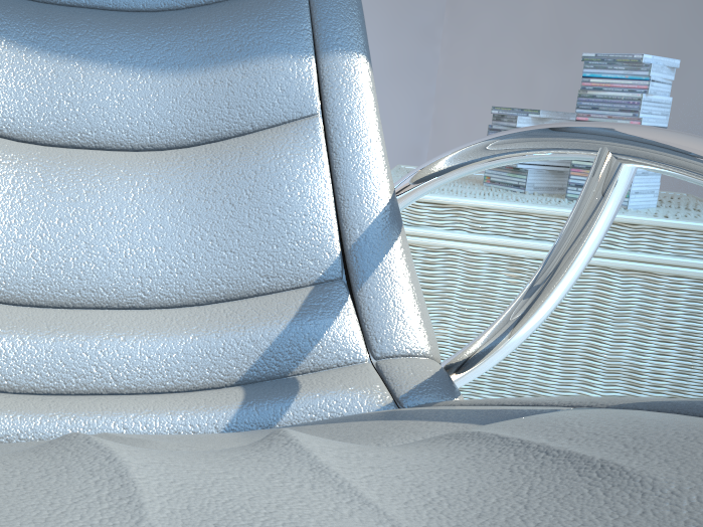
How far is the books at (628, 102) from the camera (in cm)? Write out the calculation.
Opposite edges: (652, 55), (628, 208)
Physical size ~ 31.2 cm
Size in pixels = sqrt((652 - 628)**2 + (208 - 55)**2) = 155 px
Focal length ~ 890 px
Depth = focal length * physical size / size in pixels = 890 * 31.2 / 155 = 179.1 cm
